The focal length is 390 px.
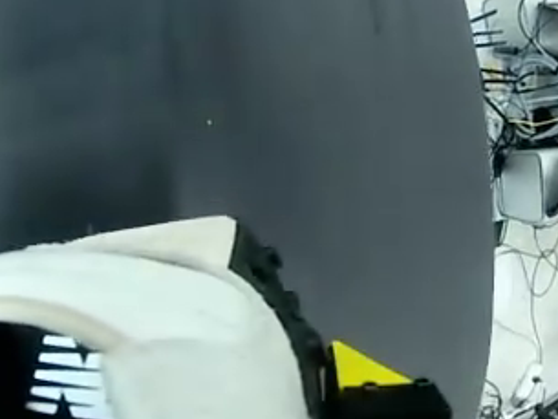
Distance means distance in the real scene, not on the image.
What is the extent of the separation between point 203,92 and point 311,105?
122 mm

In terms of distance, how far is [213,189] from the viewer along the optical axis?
0.424m

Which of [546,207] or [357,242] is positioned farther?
[546,207]

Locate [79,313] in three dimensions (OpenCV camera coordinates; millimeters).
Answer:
(-43, 22, 73)

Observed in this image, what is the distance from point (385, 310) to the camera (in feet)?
1.514

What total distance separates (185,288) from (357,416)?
49 millimetres

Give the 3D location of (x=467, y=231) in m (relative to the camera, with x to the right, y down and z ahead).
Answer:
(0.246, 0.029, 0.463)

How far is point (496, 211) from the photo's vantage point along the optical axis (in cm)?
116.1

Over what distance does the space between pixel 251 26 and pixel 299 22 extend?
0.056m

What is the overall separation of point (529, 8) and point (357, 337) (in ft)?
3.594

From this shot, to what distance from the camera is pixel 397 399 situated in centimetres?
7.7

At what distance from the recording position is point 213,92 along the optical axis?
0.412 m

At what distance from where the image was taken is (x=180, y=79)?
407 mm

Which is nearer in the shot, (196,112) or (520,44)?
(196,112)

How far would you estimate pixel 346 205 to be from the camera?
0.441 metres

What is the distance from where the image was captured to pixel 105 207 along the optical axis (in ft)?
1.354

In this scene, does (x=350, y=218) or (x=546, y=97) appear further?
(x=546, y=97)

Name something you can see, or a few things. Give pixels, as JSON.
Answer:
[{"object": "shoe", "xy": [66, 401]}]
